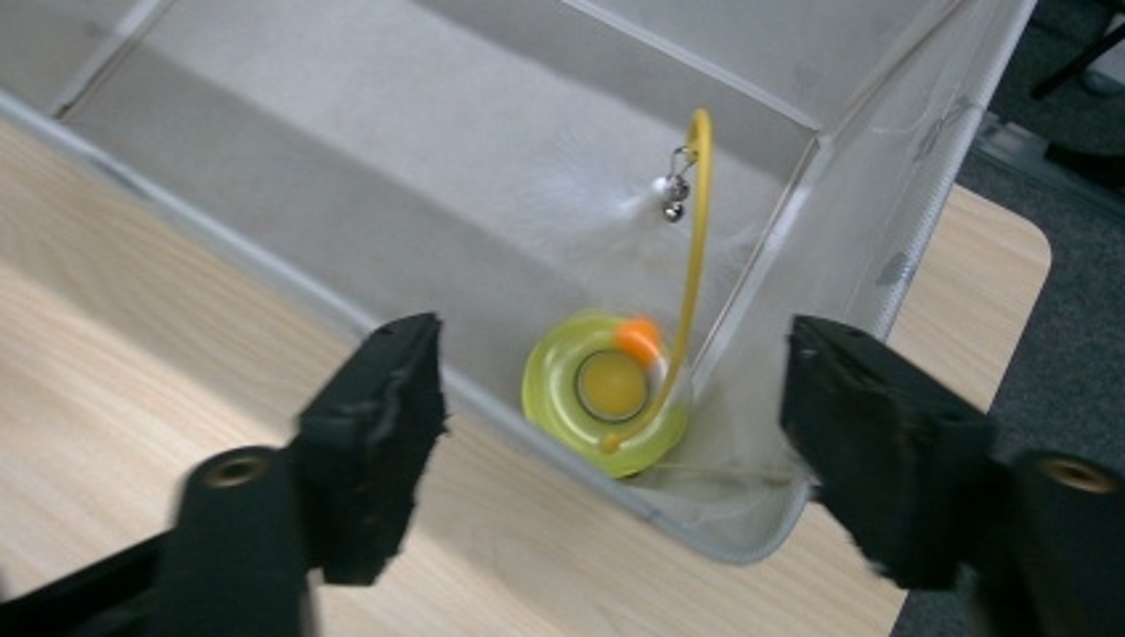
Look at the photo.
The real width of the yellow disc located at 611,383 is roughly 36 mm.
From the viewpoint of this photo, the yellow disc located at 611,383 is 299 mm away.
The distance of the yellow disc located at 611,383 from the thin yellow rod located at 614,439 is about 28 mm.
